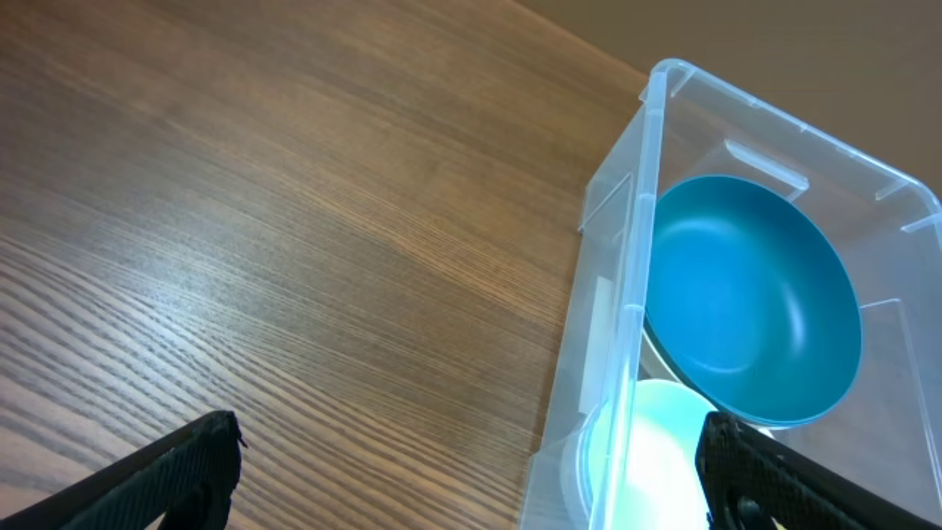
the blue bowl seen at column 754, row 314 z distance from camera:
42 cm.
the blue bowl lateral offset relative to the gripper:
Right: 25 cm.
